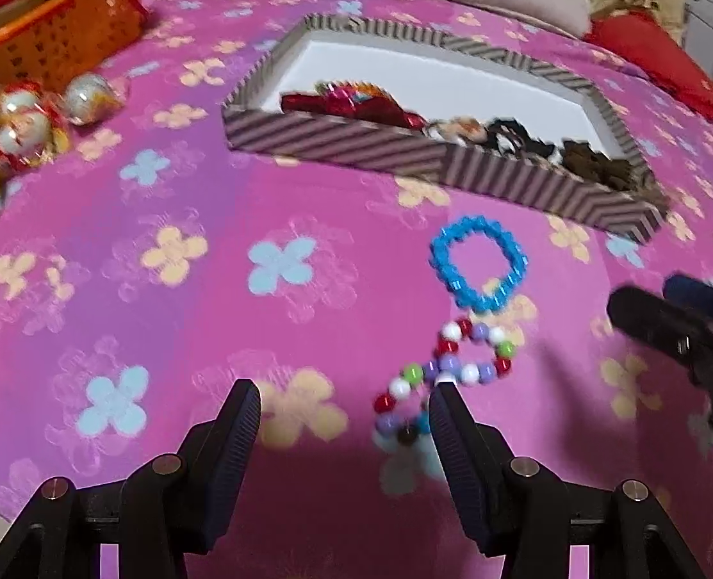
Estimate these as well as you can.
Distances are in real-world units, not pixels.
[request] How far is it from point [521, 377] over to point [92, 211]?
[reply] 10.9 inches
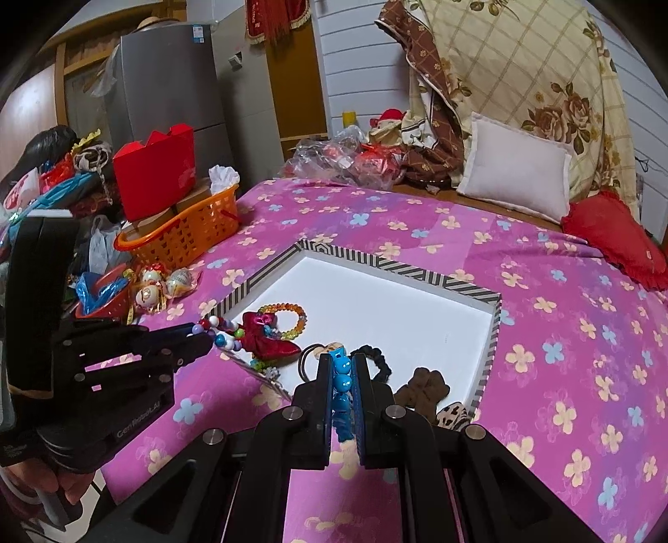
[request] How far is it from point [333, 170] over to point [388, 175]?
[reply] 7.7 inches
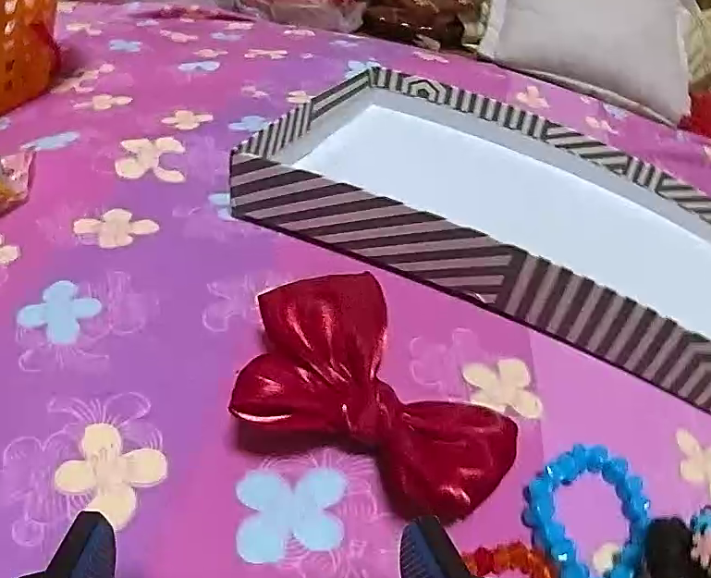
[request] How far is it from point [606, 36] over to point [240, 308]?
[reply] 36.9 inches
